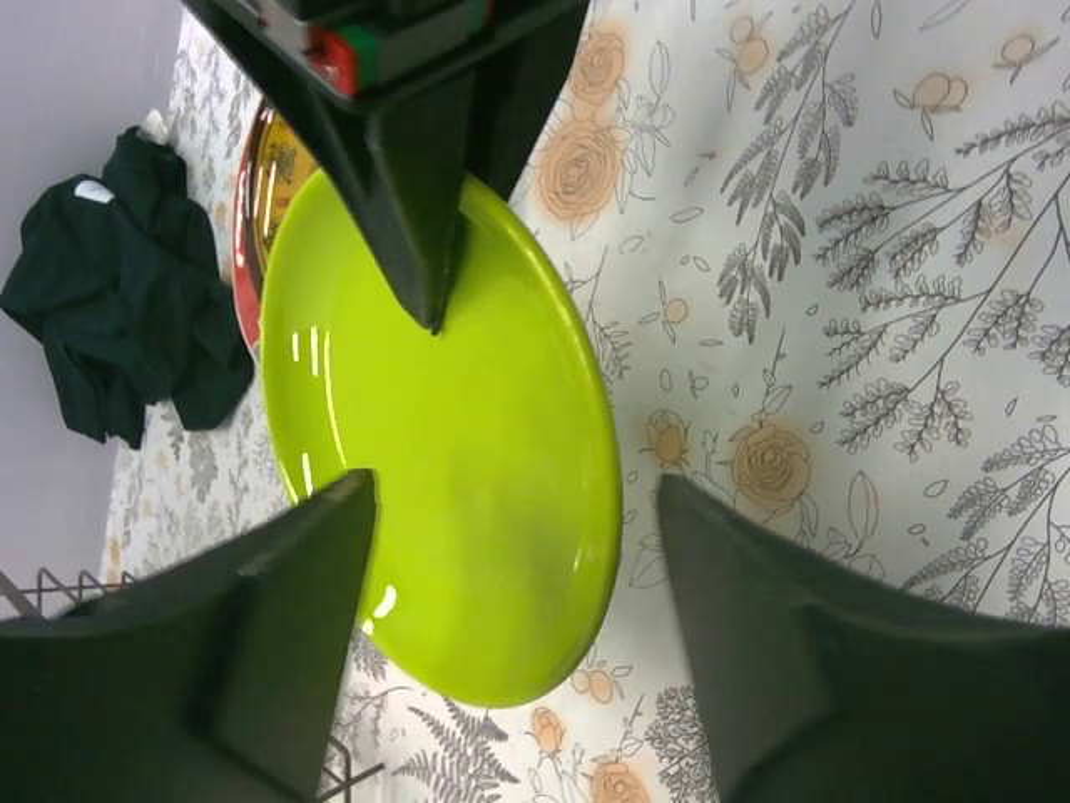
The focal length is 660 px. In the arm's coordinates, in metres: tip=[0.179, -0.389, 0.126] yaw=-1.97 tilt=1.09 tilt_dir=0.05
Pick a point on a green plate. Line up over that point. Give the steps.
Green plate: at (480, 422)
Going straight down, the gripper lands at: (550, 484)
Offset right in the picture: about -0.025 m
Offset up in the picture: about 0.016 m
Picture right, in the arm's axes = (cos(yaw), sin(yaw)) = (cos(-1.97), sin(-1.97)) = (-0.389, -0.921)
Picture up, in the arm's axes = (-sin(yaw), cos(yaw)) = (0.921, -0.389)
Move = offset right * picture right + offset up * picture up = -0.025 * (-0.389, -0.921) + 0.016 * (0.921, -0.389) = (0.024, 0.017) m
Goal = tip + move = (0.179, -0.389) + (0.024, 0.017) = (0.203, -0.372) m
Length of the move = sqrt(0.024^2 + 0.017^2) = 0.029 m
Lined up already (within 0.02 m)? 0.029 >= 0.02, so no
